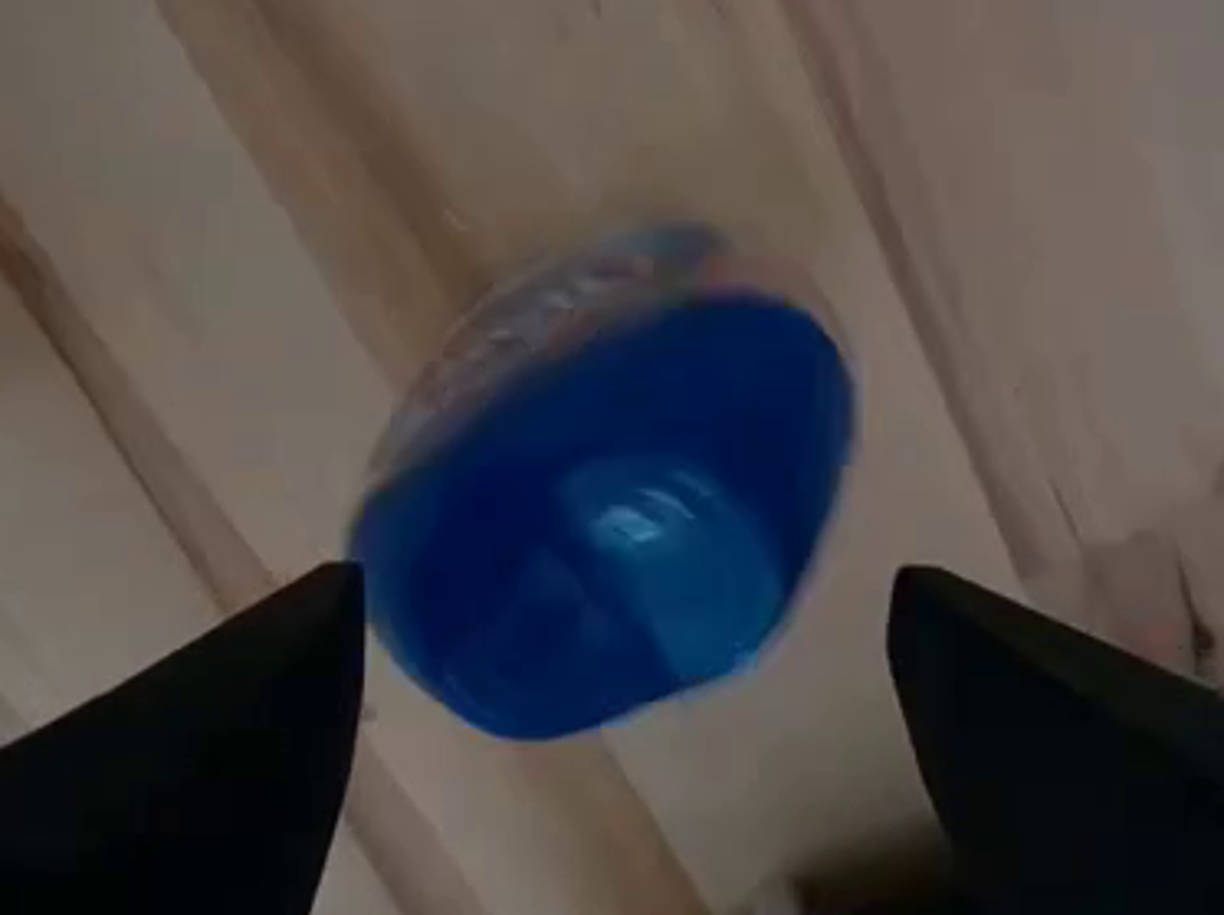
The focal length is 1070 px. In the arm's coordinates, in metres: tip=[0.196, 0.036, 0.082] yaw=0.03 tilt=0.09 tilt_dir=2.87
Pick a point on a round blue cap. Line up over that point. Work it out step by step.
Round blue cap: at (615, 519)
Spot straight below the gripper: (653, 597)
Offset right in the picture ≈ -0.004 m
Offset up in the picture ≈ 0.009 m
Picture right, in the arm's axes = (cos(yaw), sin(yaw)) = (cos(0.03), sin(0.03)) = (1.000, 0.030)
Picture up, in the arm's axes = (-sin(yaw), cos(yaw)) = (-0.030, 1.000)
Move = offset right * picture right + offset up * picture up = -0.004 * (1.000, 0.030) + 0.009 * (-0.030, 1.000) = (-0.004, 0.009) m
New position = tip + move = (0.196, 0.036) + (-0.004, 0.009) = (0.192, 0.045) m
Length of the move = sqrt((-0.004)^2 + 0.009^2) = 0.010 m
Lined up before moving (within 0.02 m)? 0.010 < 0.02, so yes
